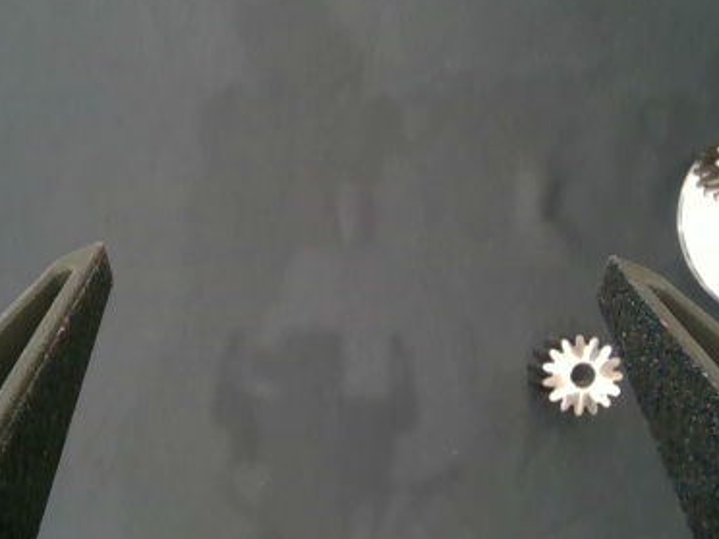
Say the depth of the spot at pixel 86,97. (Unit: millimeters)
426
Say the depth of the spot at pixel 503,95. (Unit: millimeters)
450
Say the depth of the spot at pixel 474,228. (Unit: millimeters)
442
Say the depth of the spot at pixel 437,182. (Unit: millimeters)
442
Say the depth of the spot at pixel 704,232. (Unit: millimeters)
447
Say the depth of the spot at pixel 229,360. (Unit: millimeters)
423
